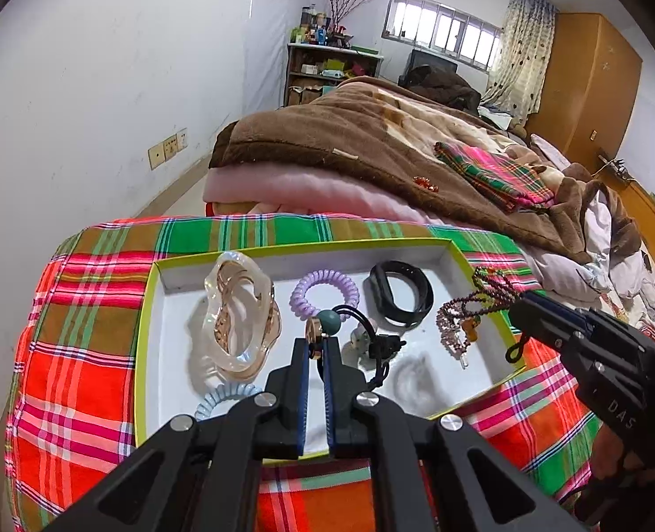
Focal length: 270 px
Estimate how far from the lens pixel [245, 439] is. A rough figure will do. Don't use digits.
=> six centimetres
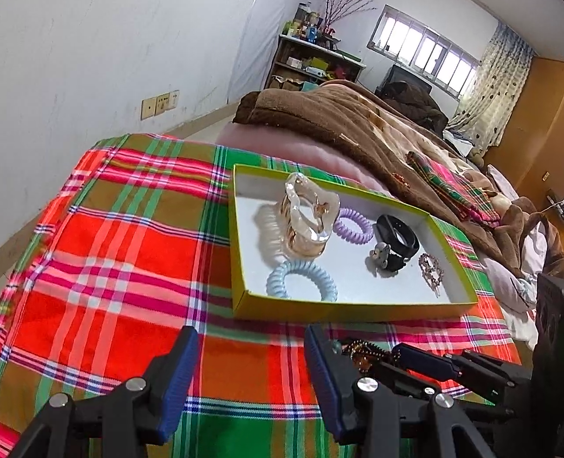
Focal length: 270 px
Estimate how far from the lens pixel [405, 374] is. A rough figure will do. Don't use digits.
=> fifteen centimetres
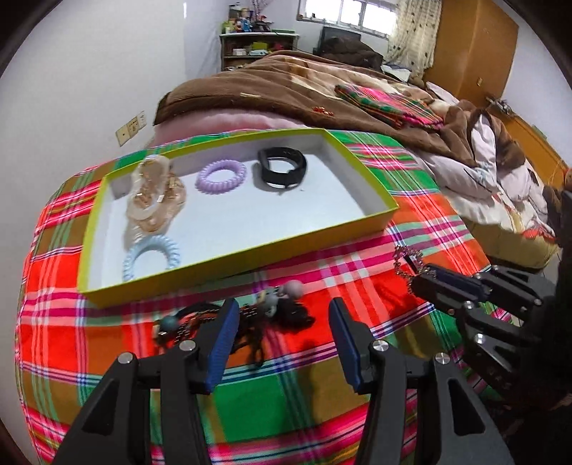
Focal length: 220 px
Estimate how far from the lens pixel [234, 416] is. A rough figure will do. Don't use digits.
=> eleven centimetres
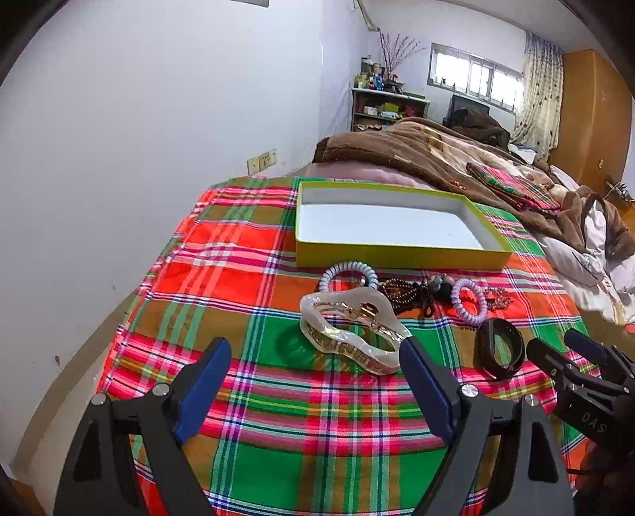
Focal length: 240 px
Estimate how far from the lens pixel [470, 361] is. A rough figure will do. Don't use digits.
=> seventeen centimetres
